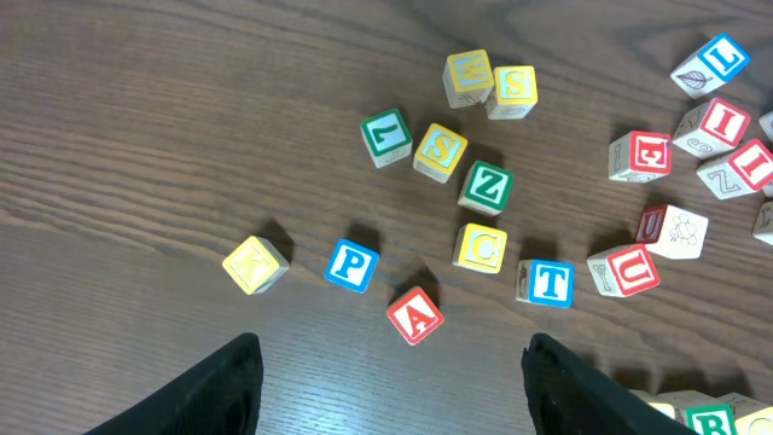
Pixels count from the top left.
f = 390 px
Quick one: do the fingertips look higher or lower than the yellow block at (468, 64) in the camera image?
lower
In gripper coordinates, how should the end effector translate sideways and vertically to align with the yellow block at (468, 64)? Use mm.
right 59; up 46
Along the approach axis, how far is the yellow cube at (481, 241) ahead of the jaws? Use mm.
170
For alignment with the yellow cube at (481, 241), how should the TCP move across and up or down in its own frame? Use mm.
right 65; down 64
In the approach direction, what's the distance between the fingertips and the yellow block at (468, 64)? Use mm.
244
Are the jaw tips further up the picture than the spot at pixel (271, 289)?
no
